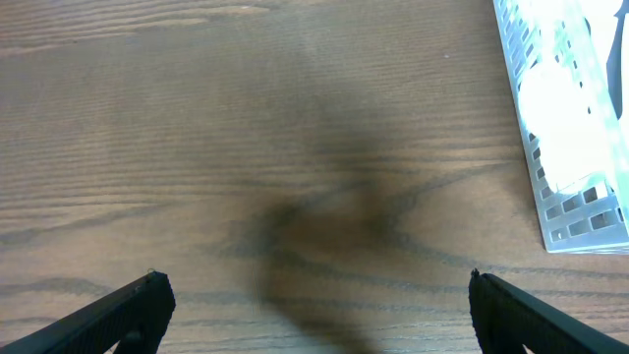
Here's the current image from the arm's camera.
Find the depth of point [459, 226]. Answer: Looks like 8.5 inches.
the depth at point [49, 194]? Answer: The camera is 10.4 inches from point [49, 194].
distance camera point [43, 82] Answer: Approximately 12.1 inches.
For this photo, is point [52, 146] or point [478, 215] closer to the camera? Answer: That would be point [478, 215].
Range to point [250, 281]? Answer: It's roughly 8.7 inches from the lens.
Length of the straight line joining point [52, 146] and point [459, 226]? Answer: Around 13.5 inches.
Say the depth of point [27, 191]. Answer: 10.5 inches, roughly.
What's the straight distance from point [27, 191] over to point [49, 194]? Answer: I'd say 0.9 inches.
